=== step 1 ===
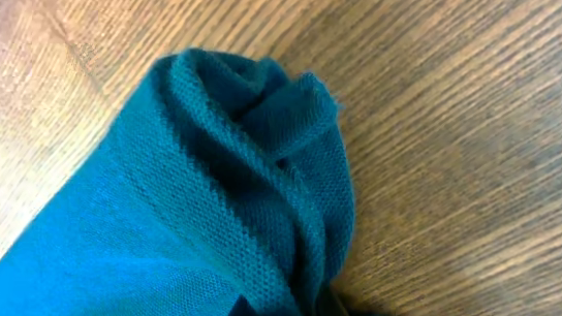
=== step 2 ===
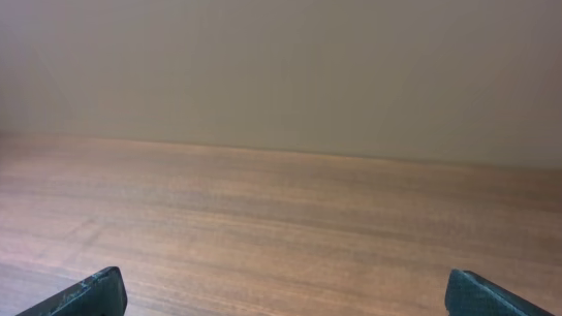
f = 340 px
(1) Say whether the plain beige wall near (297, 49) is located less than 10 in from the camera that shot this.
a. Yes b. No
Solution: b. No
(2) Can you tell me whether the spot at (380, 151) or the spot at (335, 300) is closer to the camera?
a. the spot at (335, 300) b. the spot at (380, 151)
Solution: a. the spot at (335, 300)
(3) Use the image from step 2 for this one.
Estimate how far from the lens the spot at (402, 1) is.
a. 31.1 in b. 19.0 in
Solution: b. 19.0 in
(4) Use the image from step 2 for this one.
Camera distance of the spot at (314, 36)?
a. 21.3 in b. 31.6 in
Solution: a. 21.3 in
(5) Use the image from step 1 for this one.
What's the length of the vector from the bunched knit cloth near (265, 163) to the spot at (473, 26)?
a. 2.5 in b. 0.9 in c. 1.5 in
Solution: a. 2.5 in
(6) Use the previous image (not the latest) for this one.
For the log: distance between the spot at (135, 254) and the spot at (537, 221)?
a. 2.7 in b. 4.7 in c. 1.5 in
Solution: b. 4.7 in
